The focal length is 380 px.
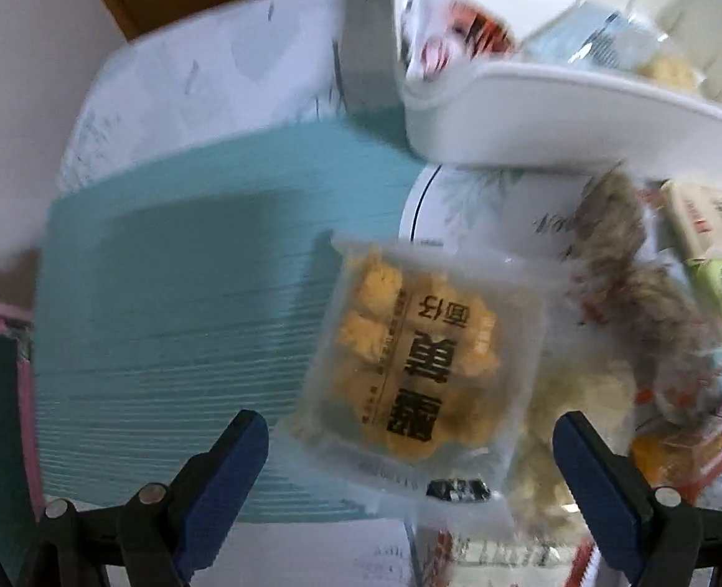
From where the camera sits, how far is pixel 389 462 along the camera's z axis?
127mm

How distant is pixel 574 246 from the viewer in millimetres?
173

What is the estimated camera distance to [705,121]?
11.3 centimetres

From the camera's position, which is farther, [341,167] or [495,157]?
[341,167]

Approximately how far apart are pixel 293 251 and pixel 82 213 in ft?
0.592

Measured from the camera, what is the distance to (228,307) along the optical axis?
19.1 cm

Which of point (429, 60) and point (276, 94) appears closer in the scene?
point (429, 60)

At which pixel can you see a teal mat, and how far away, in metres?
[172, 276], 0.201 metres

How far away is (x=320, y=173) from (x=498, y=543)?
0.698 feet

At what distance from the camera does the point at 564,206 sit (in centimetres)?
18.5

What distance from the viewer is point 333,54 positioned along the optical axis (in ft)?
0.771

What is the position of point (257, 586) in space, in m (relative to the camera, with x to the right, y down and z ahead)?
(-0.059, 0.149, 0.151)

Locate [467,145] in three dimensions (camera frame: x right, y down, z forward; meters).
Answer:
(0.047, -0.068, 0.162)

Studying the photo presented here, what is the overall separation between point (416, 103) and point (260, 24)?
0.751ft

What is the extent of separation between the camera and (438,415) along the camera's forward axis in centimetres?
13.0

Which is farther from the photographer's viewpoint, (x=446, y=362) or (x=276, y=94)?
(x=276, y=94)

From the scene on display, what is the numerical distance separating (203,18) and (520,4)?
28.8 cm

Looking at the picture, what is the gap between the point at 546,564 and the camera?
0.138 meters
